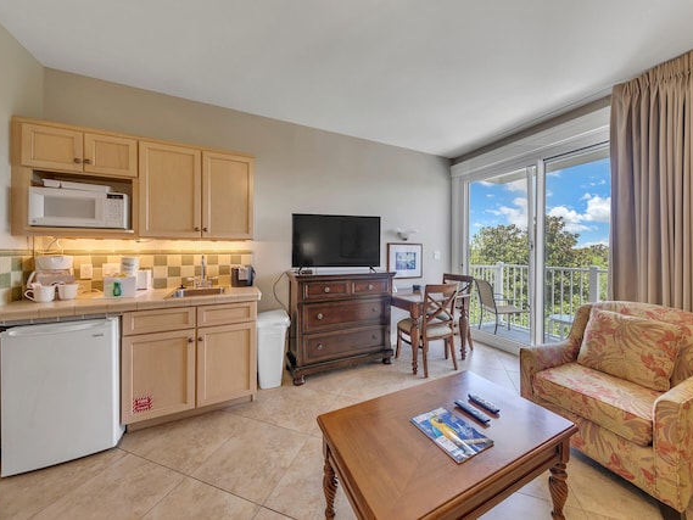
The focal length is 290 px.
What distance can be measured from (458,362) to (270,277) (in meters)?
2.22

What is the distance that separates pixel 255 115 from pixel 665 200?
3.41 meters

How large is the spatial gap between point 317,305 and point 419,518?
1937mm

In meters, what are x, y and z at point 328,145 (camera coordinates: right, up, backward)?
(-0.19, 1.28, -3.20)

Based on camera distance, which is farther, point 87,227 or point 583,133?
point 583,133

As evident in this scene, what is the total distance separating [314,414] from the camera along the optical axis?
2.14 m

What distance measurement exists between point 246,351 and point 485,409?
1684mm

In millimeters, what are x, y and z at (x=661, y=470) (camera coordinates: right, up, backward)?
(1415, -942, -1217)

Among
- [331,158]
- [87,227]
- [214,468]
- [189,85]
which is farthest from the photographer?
[331,158]

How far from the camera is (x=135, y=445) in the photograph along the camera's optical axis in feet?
6.07

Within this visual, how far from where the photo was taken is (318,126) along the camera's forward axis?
307cm

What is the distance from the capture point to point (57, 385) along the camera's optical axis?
5.45ft

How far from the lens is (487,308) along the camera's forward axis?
3535mm

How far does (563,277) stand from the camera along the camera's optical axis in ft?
10.4

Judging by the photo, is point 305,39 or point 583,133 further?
point 583,133

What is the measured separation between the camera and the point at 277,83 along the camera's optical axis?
91.2 inches

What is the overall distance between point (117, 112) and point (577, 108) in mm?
3972

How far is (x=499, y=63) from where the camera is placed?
6.47 ft

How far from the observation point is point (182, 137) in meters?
2.57

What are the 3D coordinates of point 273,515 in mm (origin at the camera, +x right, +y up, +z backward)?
(-331, -1179, -1334)

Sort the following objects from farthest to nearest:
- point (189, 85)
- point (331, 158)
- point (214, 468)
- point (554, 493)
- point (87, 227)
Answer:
point (331, 158)
point (189, 85)
point (87, 227)
point (214, 468)
point (554, 493)

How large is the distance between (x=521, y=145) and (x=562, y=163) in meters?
0.44

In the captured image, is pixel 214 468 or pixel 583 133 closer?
pixel 214 468
